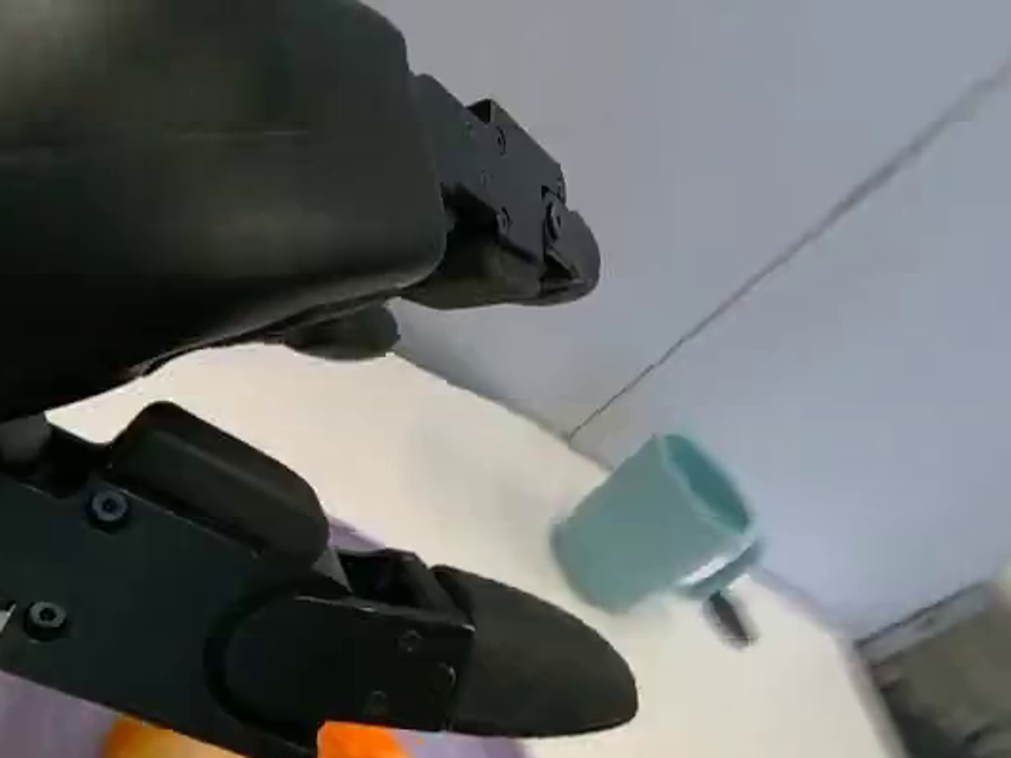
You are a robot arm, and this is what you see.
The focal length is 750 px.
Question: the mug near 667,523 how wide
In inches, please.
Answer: 4 in

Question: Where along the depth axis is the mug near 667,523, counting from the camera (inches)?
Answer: 15 in

